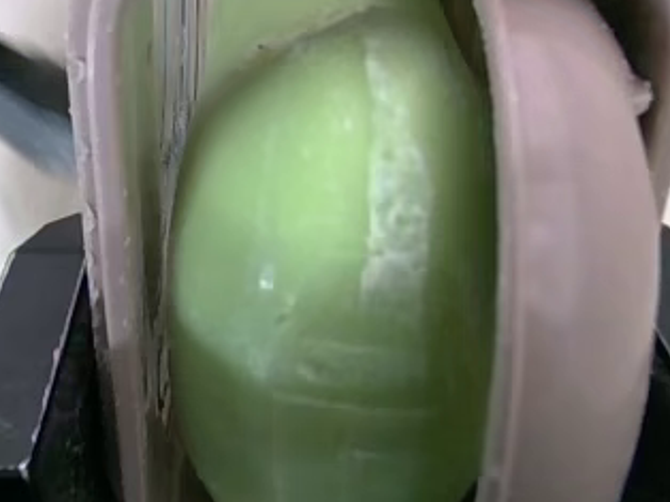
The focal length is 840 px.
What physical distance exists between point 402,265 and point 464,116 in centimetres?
1.1

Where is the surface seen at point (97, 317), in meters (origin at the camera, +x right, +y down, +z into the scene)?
(-0.019, 0.005, 0.065)

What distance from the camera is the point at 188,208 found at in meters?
0.062

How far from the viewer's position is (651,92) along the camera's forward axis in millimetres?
67

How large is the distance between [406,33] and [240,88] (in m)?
0.013

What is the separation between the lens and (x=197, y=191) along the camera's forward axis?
0.202ft

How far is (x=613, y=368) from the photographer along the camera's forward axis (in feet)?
0.190

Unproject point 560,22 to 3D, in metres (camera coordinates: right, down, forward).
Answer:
(0.015, -0.016, 0.057)

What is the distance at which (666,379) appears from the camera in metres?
0.066

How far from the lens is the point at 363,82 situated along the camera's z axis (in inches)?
2.30

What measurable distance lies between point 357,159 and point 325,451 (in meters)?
0.021

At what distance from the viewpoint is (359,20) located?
62 mm

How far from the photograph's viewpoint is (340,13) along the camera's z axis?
6.3 centimetres

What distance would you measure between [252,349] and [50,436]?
1.6 centimetres

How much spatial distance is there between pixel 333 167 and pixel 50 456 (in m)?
0.029

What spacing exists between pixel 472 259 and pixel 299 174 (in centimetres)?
1.3

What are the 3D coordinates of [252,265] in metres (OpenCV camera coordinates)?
(-0.006, 0.001, 0.059)

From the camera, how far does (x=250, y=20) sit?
2.59 inches
